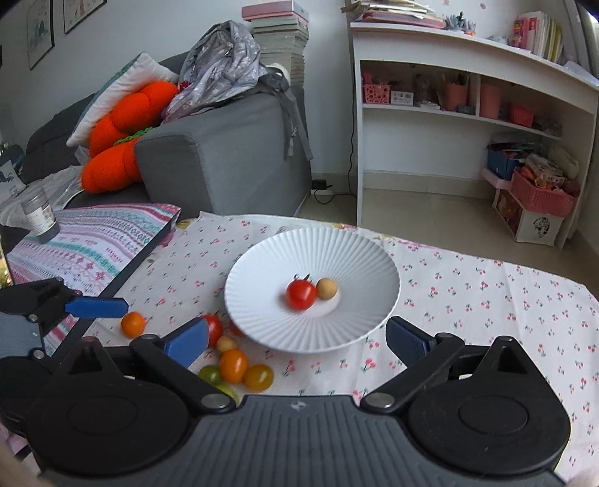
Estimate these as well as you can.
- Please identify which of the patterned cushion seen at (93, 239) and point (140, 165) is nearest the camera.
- the patterned cushion seen at (93, 239)
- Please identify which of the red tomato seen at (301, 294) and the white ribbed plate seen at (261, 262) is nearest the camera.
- the red tomato
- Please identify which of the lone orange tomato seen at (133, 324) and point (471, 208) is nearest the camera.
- the lone orange tomato seen at (133, 324)
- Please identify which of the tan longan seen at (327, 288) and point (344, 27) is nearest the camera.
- the tan longan seen at (327, 288)
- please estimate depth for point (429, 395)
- 2.2 inches
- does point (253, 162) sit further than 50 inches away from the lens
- nope
